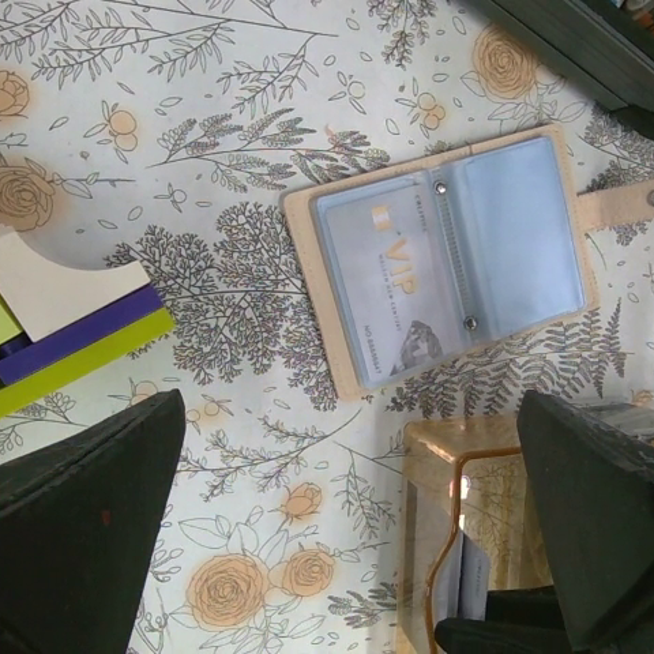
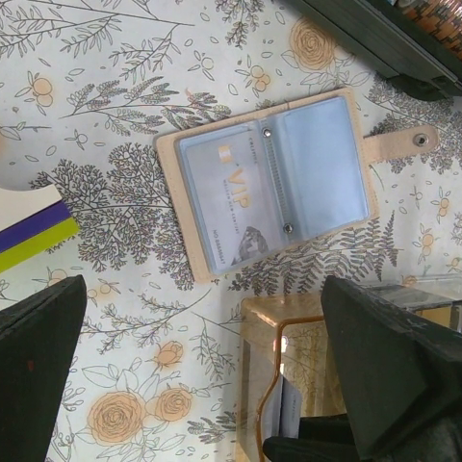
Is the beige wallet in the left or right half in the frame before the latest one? right
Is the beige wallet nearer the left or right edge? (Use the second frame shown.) right
